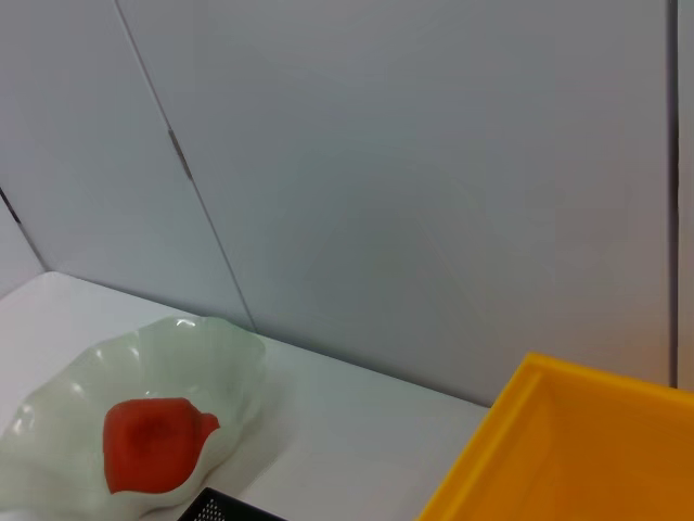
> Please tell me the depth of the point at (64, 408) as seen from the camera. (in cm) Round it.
about 56 centimetres
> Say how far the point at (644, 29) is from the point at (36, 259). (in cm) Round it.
about 81 centimetres
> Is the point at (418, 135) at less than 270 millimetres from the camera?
no
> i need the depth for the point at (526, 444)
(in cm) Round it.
about 34 centimetres
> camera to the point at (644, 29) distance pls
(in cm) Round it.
about 30 centimetres
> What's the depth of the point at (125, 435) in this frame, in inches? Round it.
about 19 inches
